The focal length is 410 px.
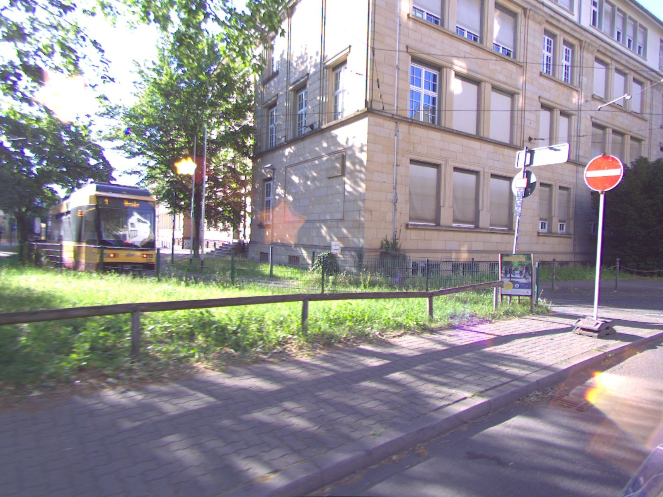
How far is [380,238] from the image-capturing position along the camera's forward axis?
15.6 meters

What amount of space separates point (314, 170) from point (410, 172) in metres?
4.52

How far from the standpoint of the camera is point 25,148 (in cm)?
3786

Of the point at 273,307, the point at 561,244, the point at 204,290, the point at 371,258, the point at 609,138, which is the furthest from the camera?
the point at 609,138

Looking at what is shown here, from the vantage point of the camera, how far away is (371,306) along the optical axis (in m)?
7.76

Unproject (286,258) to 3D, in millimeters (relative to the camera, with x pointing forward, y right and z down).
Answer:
(20663, -2255, 493)

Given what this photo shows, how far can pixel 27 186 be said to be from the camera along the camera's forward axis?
3222 centimetres

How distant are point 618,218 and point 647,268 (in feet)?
9.11

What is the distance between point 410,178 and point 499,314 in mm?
9146

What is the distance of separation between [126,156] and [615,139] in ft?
96.5

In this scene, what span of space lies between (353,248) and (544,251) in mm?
11697

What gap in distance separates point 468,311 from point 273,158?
1684 centimetres

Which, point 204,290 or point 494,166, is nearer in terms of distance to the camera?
point 204,290

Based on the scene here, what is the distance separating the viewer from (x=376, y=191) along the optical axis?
15421mm

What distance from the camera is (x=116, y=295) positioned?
802cm

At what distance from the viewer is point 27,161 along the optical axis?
3191cm

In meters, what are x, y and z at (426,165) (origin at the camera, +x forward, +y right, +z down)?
(17.10, 3.98, -3.33)

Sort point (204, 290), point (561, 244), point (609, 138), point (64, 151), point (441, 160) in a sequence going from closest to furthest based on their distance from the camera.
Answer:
point (204, 290) < point (441, 160) < point (561, 244) < point (609, 138) < point (64, 151)

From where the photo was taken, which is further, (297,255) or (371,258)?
(297,255)

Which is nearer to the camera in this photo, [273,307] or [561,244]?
[273,307]

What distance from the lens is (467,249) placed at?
18.2m

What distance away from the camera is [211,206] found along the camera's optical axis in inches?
1048

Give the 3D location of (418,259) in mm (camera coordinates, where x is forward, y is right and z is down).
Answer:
(16547, 3515, 410)
